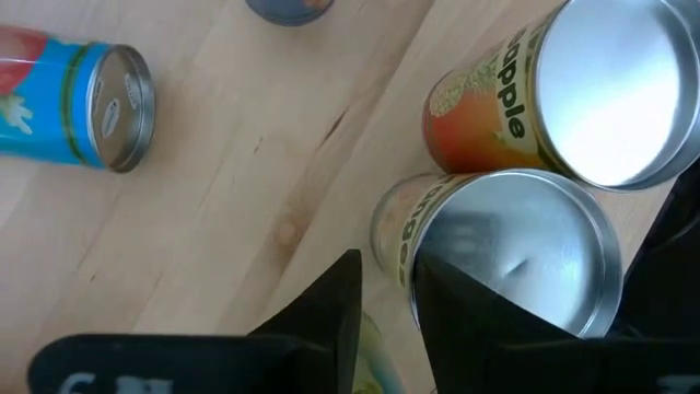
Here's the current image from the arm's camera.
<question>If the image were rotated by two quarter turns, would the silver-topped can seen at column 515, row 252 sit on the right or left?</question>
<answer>Left</answer>
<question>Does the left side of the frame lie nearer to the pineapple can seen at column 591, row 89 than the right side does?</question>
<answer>No</answer>
